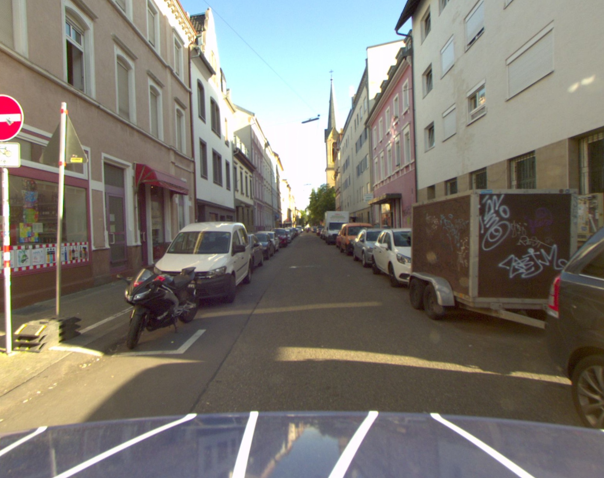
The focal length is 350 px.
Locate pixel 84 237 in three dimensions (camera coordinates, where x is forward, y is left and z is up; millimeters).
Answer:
(8609, 5781, 32)

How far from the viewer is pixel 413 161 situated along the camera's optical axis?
2083cm

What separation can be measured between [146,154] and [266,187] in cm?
3974

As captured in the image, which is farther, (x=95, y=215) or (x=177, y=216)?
(x=177, y=216)

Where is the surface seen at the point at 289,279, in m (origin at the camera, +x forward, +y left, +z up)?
(12.46, 0.52, -1.40)

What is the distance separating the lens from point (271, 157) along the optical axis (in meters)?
58.9

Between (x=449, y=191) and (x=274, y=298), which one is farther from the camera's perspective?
(x=449, y=191)

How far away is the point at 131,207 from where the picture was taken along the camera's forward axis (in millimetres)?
11034

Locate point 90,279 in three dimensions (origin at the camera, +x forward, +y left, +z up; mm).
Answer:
(8724, 5655, -1073)

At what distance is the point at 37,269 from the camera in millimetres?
6902

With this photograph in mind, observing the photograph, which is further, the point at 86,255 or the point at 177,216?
the point at 177,216

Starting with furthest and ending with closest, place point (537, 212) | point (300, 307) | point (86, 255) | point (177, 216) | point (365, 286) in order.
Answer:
point (177, 216)
point (365, 286)
point (86, 255)
point (300, 307)
point (537, 212)

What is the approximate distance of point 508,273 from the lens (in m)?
5.15

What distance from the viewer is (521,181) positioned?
11687 mm

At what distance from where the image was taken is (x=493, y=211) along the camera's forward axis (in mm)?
5116

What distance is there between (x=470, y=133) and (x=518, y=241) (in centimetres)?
1027

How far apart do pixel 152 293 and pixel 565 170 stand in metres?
9.72

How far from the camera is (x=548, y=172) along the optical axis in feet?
32.4

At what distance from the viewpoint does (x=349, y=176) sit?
51.1m

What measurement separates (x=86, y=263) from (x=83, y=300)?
3.75 feet

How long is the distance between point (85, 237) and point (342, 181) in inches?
2160

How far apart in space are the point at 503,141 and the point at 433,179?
6276 mm

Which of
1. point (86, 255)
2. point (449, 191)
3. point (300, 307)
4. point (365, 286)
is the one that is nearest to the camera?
point (300, 307)
